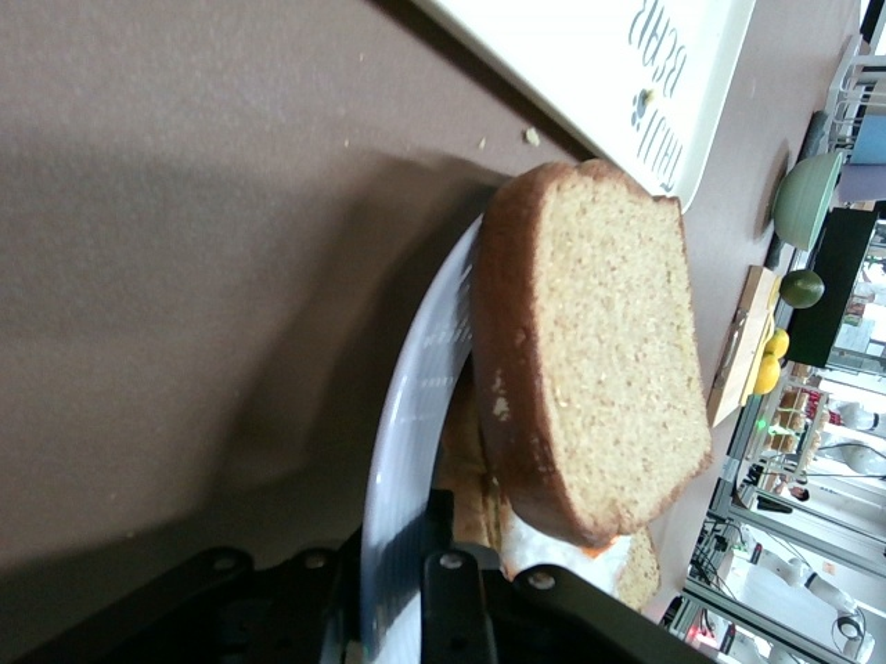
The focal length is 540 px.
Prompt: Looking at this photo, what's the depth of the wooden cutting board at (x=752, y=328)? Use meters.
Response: approx. 0.813 m

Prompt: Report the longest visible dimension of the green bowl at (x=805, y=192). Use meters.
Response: approx. 0.117 m

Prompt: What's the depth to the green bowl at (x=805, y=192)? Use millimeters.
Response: approx. 699 mm

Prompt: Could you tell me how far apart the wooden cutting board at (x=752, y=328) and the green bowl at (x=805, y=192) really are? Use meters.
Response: approx. 0.210 m

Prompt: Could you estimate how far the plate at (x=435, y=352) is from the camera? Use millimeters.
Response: approx. 134 mm

